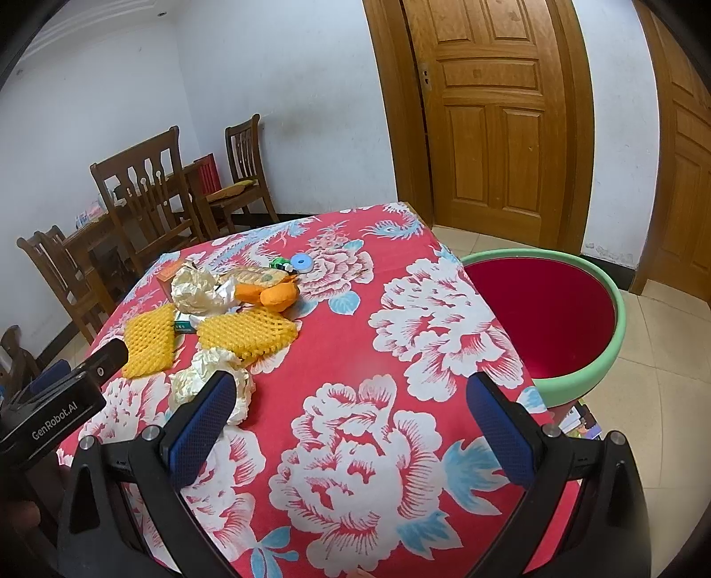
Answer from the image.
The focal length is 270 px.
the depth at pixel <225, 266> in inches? 15.8 inches
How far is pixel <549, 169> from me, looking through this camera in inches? 39.1 inches
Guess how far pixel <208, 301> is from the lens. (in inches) 9.7 inches
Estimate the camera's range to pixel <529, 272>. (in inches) 13.6 inches
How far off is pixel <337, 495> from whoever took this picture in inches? 5.0 inches
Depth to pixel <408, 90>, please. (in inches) 42.6 inches
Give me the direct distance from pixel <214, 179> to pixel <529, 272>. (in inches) 95.6 inches
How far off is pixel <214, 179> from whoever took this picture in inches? 79.2 inches
